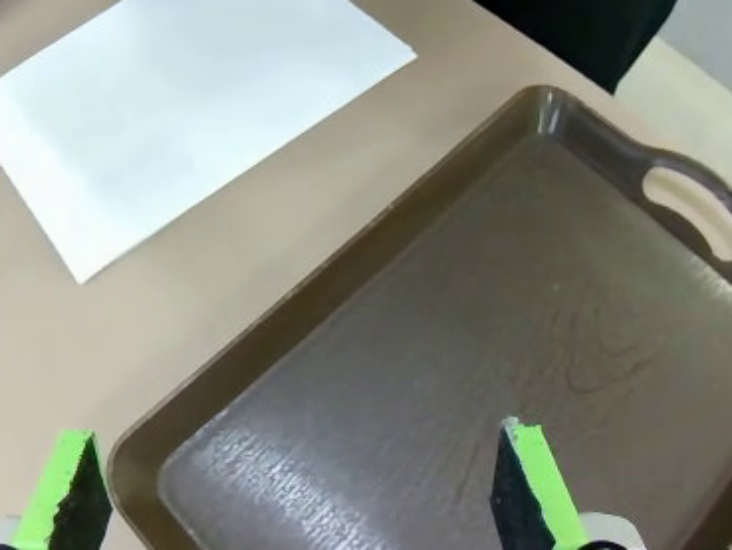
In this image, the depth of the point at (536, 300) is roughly 43 centimeters.
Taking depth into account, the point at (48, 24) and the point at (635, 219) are 49 centimeters apart.
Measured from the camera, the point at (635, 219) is 46 centimeters away.
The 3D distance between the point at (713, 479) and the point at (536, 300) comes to 16 centimeters.
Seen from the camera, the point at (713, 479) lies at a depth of 38 centimeters.
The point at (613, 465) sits 39 centimeters from the camera.
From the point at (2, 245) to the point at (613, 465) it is 42 centimeters.
